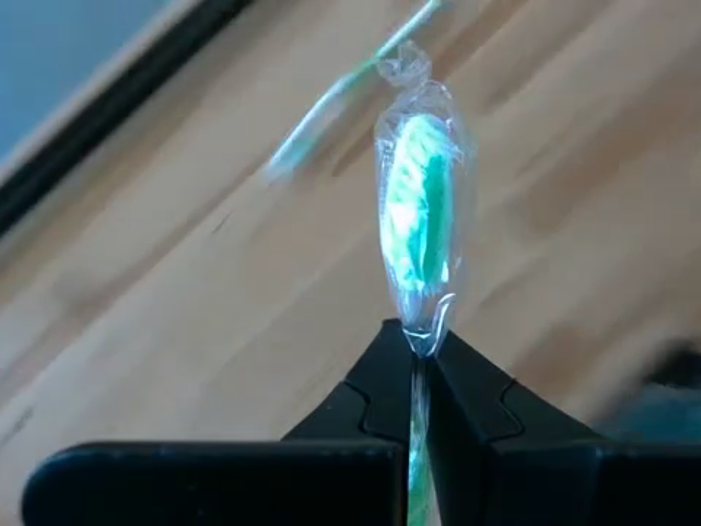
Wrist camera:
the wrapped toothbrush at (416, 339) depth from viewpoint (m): 0.09
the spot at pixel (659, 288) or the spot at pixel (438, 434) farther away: spot at pixel (659, 288)
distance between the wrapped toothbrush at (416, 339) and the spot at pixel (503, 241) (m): 0.27
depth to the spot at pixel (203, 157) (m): 0.37
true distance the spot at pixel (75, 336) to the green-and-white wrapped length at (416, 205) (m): 0.34
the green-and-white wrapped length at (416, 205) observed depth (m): 0.10
